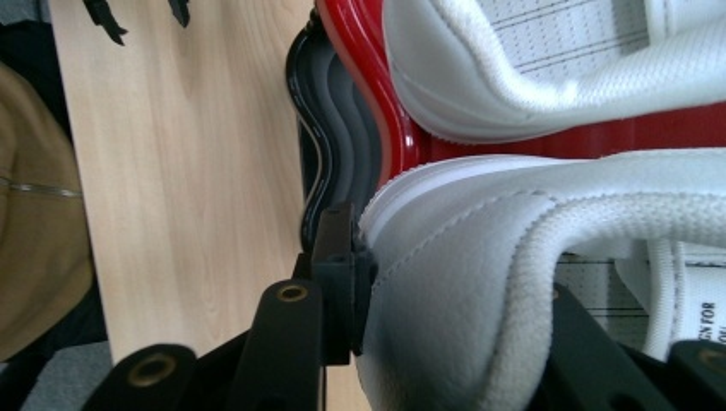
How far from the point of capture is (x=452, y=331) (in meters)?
0.07

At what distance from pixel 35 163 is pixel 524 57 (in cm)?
49.4

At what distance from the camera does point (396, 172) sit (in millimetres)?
185

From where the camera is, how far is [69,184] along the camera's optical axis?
16.58 inches

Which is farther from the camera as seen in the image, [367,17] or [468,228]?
[367,17]

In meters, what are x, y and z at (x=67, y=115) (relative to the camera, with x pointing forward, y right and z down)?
(0.436, -0.348, -0.106)

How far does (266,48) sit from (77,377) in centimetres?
110.0

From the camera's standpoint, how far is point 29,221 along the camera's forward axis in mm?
403

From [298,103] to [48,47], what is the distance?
0.35m

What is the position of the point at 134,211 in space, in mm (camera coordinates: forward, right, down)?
(437, -269, 7)

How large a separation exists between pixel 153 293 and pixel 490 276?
481 mm

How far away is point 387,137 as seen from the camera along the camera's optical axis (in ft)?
0.61

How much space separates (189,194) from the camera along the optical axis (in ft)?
1.48

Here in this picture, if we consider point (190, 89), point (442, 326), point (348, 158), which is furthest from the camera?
point (190, 89)

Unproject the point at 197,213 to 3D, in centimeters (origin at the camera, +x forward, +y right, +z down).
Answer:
(45.4, -20.1, 1.0)

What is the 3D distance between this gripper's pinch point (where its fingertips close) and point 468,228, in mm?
39

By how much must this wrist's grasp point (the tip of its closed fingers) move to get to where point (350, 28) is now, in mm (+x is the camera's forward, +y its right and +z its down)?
(59, -14, -88)

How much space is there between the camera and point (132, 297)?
44.3 centimetres

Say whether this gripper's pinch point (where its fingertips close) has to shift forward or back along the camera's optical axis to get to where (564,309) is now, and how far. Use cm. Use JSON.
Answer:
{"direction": "back", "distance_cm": 4.2}

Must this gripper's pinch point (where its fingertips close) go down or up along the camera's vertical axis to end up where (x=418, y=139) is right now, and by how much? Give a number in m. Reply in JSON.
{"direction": "up", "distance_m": 0.039}

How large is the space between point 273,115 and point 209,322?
0.27 m

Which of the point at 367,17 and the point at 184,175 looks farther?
the point at 184,175

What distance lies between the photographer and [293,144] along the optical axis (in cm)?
47.5

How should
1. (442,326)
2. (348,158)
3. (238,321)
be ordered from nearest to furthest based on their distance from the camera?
(442,326) → (348,158) → (238,321)

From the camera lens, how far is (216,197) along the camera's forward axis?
458 mm

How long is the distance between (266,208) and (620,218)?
1.444 ft

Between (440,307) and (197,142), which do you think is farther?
(197,142)
